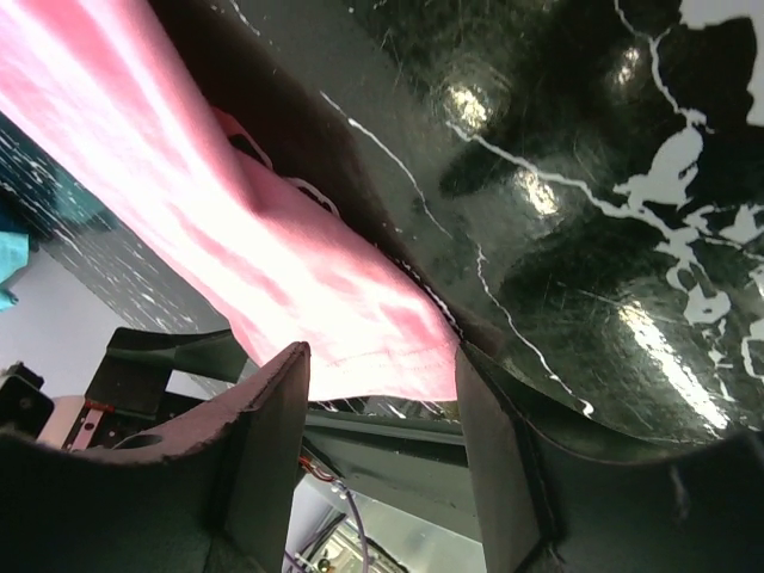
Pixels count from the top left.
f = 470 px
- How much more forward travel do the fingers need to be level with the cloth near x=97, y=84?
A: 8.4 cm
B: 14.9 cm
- A
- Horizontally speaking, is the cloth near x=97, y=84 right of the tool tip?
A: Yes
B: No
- B
